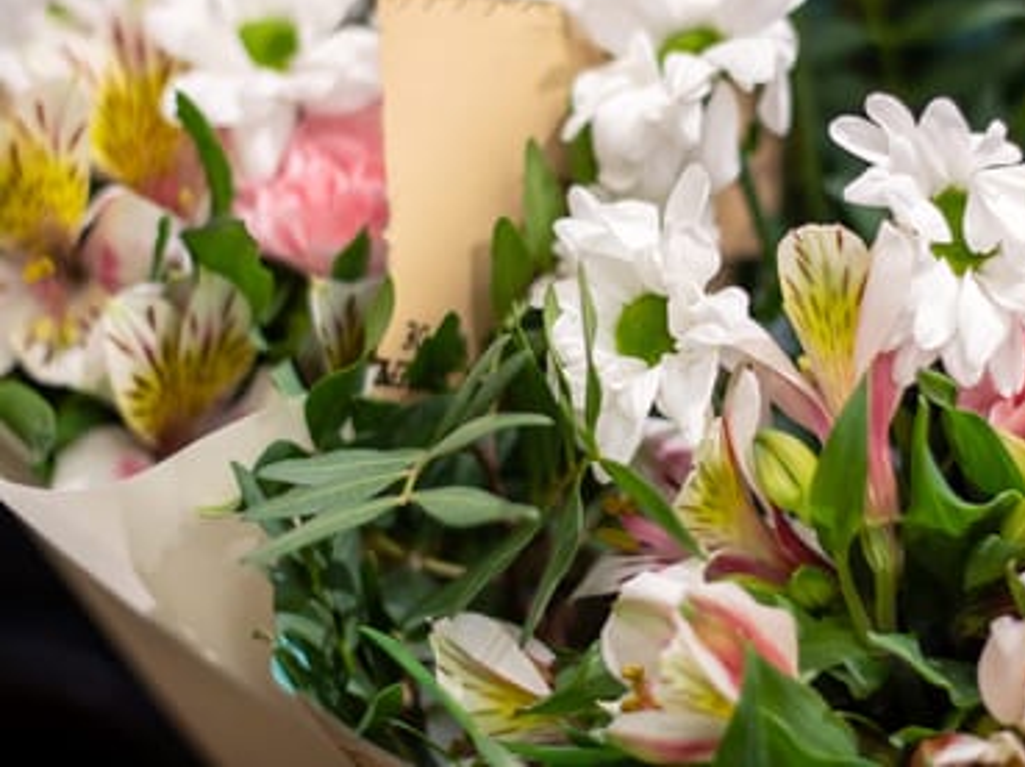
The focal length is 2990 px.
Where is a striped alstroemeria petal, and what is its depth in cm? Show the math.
Position in the image: (176, 357)
Endpoints: (140, 437), (218, 276)
Apparent span = √((218 − 140)² + (437 − 276)²) = 179 px
Real span ≈ 4.0 cm
Depth = focal length × real span ÷ apparent span = 2990 × 4.0 ÷ 179 = 66.8 cm
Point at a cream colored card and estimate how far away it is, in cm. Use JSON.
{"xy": [462, 140], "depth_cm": 68.7}
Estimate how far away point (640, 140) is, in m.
0.657
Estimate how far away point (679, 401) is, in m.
0.597
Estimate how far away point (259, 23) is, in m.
0.721
